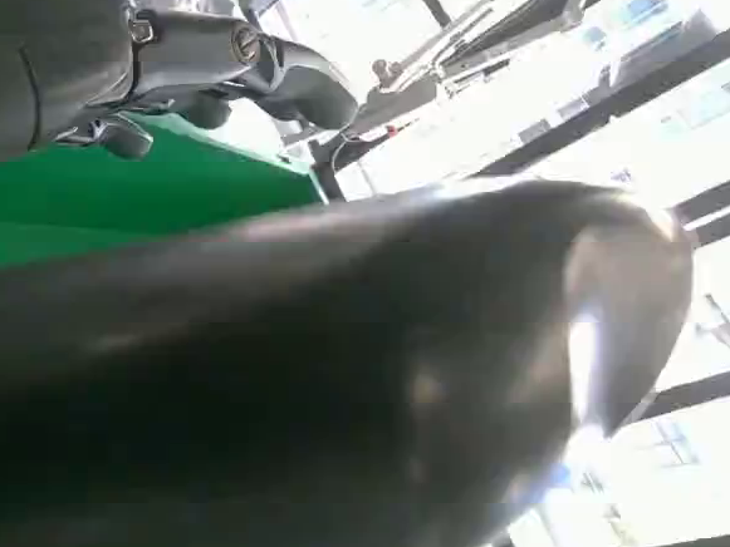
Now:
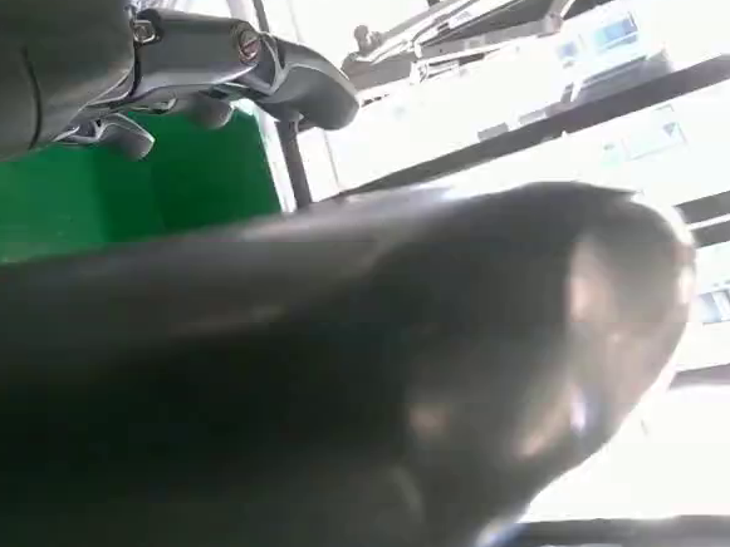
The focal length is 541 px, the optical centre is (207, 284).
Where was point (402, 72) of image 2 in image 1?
[428, 94]
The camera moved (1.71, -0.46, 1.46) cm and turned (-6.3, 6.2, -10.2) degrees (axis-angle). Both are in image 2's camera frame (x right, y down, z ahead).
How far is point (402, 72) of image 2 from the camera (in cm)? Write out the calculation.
Same point in image 1: (428, 94)
Lens distortion: small
With the camera's turn undone = (428, 94) rotated by (6.3, -6.2, 10.2) degrees = (405, 72)
Disparity in x = 405 - 402 = 3 px, too small to triangulate
Depth ≈ 176.7 cm
